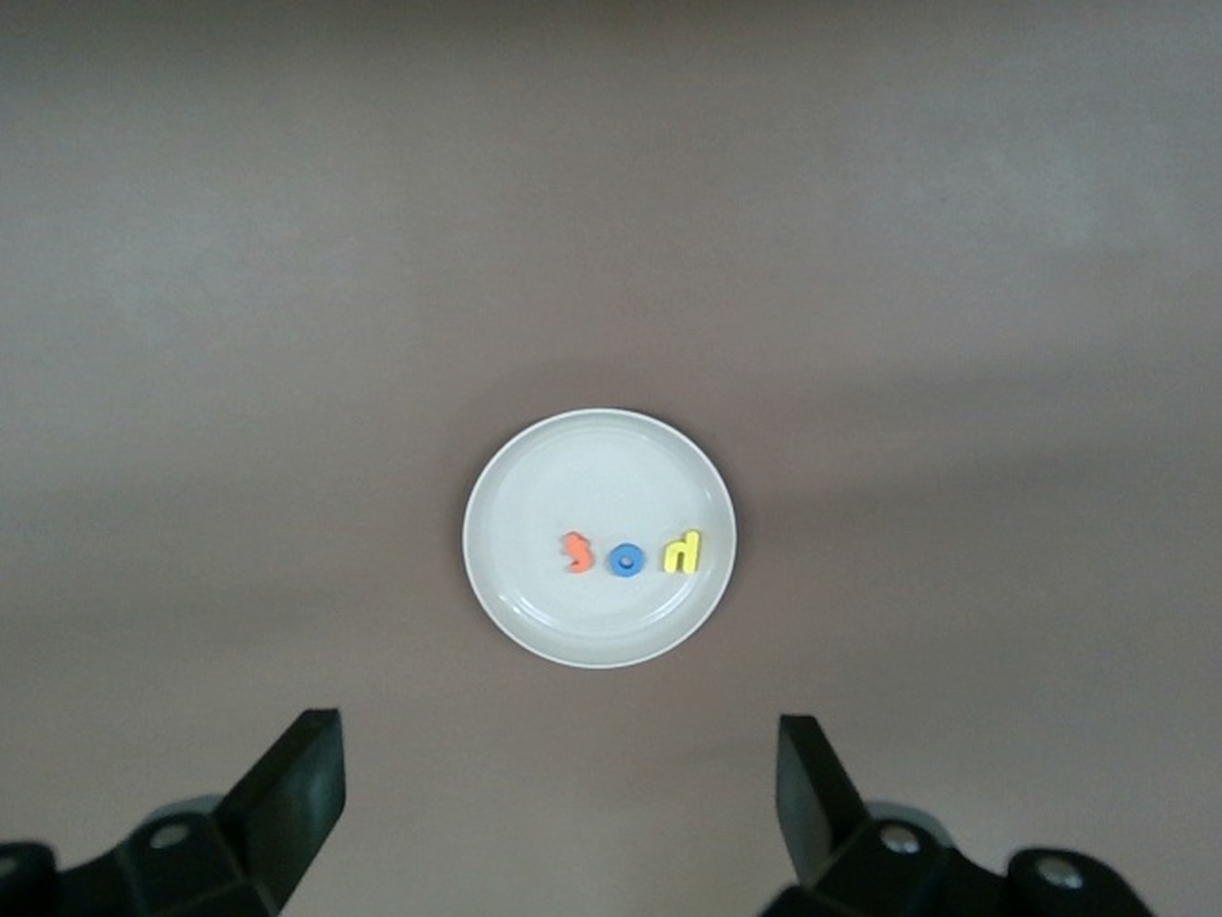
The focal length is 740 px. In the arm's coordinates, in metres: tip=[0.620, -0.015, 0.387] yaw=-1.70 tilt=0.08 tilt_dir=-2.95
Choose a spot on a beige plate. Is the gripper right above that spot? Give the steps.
Beige plate: at (600, 564)
Where the gripper would land: (582, 444)
Gap right in the picture ≈ 0.012 m
Gap up in the picture ≈ -0.093 m
Picture right, in the arm's axes = (cos(yaw), sin(yaw)) = (cos(-1.70), sin(-1.70)) = (-0.129, -0.992)
Picture up, in the arm's axes = (-sin(yaw), cos(yaw)) = (0.992, -0.129)
Move = gap right × picture right + gap up × picture up = 0.012 × (-0.129, -0.992) + (-0.093) × (0.992, -0.129) = (-0.094, 0.000) m
New position = tip + move = (0.620, -0.015) + (-0.094, 0.000) = (0.526, -0.015) m
Distance to move = √((-0.094)² + 0.000²) = 0.094 m
Lined up (within 0.02 m)? 0.094 ≥ 0.02, so no
